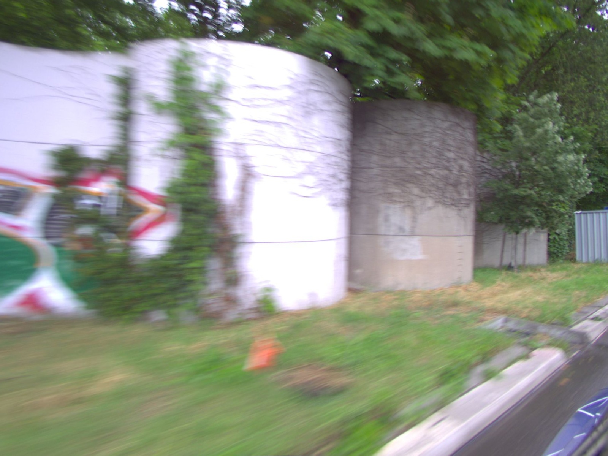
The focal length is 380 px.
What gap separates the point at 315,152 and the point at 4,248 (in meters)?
5.30

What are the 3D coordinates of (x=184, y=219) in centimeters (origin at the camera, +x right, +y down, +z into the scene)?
(-180, -12, 559)

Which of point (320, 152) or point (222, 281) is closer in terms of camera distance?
point (222, 281)

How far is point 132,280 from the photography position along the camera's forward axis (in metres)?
5.80

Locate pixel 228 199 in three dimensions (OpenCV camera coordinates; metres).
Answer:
(-1.20, -0.43, 5.90)

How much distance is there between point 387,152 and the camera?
8.73 m

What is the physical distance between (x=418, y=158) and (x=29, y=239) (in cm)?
785

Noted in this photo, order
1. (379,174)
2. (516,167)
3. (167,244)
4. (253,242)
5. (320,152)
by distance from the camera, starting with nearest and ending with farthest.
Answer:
1. (167,244)
2. (253,242)
3. (320,152)
4. (379,174)
5. (516,167)

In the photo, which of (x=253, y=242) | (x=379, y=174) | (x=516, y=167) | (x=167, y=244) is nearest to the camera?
(x=167, y=244)

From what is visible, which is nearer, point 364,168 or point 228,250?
point 228,250

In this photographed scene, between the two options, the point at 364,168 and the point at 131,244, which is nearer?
the point at 131,244

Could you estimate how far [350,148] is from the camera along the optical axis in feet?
29.3

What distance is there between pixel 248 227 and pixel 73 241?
2917 mm

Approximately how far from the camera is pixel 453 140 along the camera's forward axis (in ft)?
29.8

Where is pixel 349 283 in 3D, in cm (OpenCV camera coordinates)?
(106, 125, 897)

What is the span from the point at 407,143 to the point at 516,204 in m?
5.40

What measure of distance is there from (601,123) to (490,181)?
10.6 metres

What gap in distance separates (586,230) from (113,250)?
56.4 feet

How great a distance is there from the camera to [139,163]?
19.5ft

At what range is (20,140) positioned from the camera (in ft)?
19.6

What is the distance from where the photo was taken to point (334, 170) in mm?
7014

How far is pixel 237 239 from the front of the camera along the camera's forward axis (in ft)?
19.3

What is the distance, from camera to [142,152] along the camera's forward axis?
5.92m
